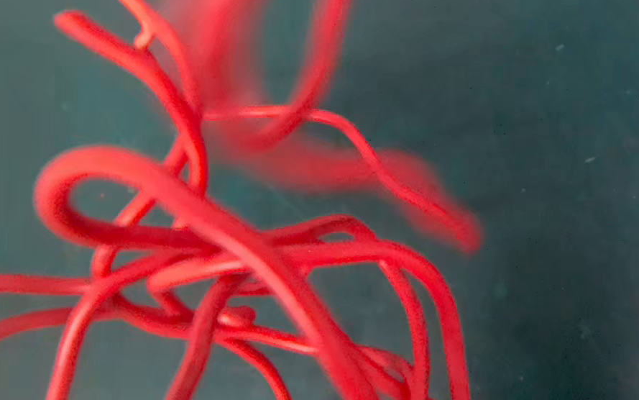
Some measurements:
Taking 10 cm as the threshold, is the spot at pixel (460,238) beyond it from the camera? Yes
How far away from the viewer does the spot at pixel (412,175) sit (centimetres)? About 13.4 cm
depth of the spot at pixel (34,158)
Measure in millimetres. About 205 mm
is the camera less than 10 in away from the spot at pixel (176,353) Yes
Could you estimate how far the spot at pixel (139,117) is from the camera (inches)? About 7.2 in
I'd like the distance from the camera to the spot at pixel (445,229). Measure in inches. About 5.1 in
